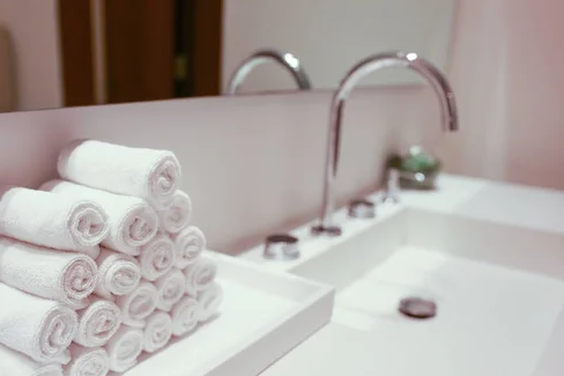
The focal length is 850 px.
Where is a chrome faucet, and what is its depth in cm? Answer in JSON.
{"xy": [344, 95], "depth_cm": 131.0}
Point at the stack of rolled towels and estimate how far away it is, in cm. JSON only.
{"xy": [78, 277], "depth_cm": 83.9}
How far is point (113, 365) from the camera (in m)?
0.899
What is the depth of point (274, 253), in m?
1.246
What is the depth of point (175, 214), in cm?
93.1
